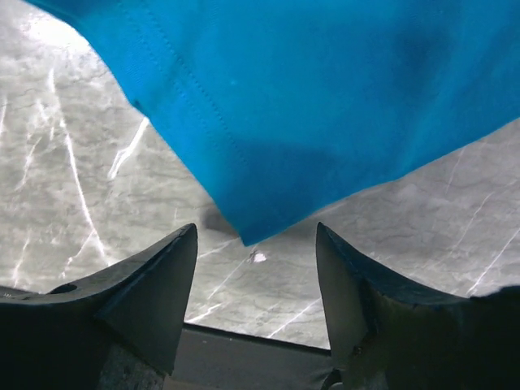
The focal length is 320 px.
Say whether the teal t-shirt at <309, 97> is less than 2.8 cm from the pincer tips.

No.

